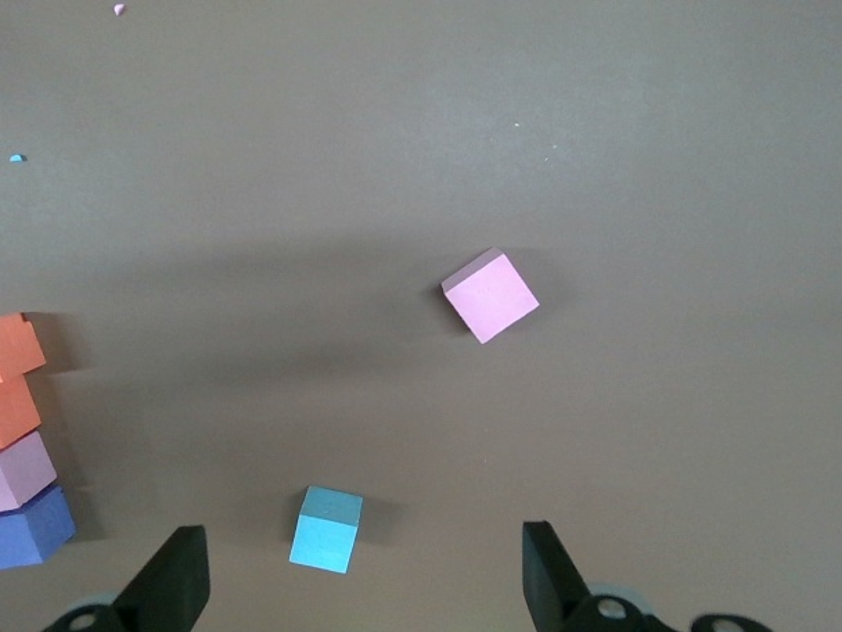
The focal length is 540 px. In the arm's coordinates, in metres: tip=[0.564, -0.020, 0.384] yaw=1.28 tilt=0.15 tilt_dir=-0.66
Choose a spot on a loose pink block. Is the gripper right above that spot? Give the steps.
Loose pink block: pixel (490, 295)
Where the gripper would land: (407, 295)
Error right in the picture ≈ 0.075 m
Error up in the picture ≈ 0.011 m
Picture right, in the arm's axes = (cos(yaw), sin(yaw)) = (cos(1.28), sin(1.28)) = (0.287, 0.958)
Picture up, in the arm's axes = (-sin(yaw), cos(yaw)) = (-0.958, 0.287)
Move = error right * picture right + error up * picture up = 0.075 * (0.287, 0.958) + 0.011 * (-0.958, 0.287) = (0.011, 0.075) m
Target = tip + move = (0.564, -0.020) + (0.011, 0.075) = (0.575, 0.055) m
Length of the move = sqrt(0.011^2 + 0.075^2) = 0.076 m
Lined up (within 0.02 m)? 0.076 >= 0.02, so no
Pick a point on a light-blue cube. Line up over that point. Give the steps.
Light-blue cube: pixel (327, 528)
Where the gripper would land: (407, 295)
Error right in the picture ≈ -0.082 m
Error up in the picture ≈ -0.230 m
Picture right, in the arm's axes = (cos(yaw), sin(yaw)) = (cos(1.28), sin(1.28)) = (0.287, 0.958)
Picture up, in the arm's axes = (-sin(yaw), cos(yaw)) = (-0.958, 0.287)
Move = error right * picture right + error up * picture up = -0.082 * (0.287, 0.958) + (-0.230) * (-0.958, 0.287) = (0.197, -0.145) m
Target = tip + move = (0.564, -0.020) + (0.197, -0.145) = (0.761, -0.165) m
Length of the move = sqrt(0.197^2 + (-0.145)^2) = 0.245 m
Lined up to begin with (within 0.02 m)? 0.245 >= 0.02, so no
